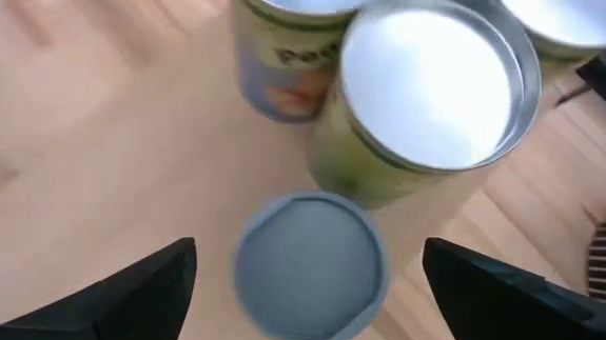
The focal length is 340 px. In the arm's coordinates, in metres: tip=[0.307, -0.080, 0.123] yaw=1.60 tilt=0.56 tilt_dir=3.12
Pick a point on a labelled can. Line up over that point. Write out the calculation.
Labelled can: at (574, 26)
Going straight down, the gripper lands at: (303, 253)
Error right in the image ≈ 0.095 m
Error up in the image ≈ 0.080 m
Image right, in the arm's axes = (cos(yaw), sin(yaw)) = (cos(1.60), sin(1.60)) = (-0.029, 1.000)
Image up, in the arm's axes = (-sin(yaw), cos(yaw)) = (-1.000, -0.029)
Move = error right × image right + error up × image up = 0.095 × (-0.029, 1.000) + 0.080 × (-1.000, -0.029) = (-0.083, 0.093) m
Target = tip + move = (0.307, -0.080) + (-0.083, 0.093) = (0.224, 0.013) m
Length of the move = √((-0.083)² + 0.093²) = 0.125 m
Lined up to begin with (within 0.02 m)? 0.125 ≥ 0.02, so no
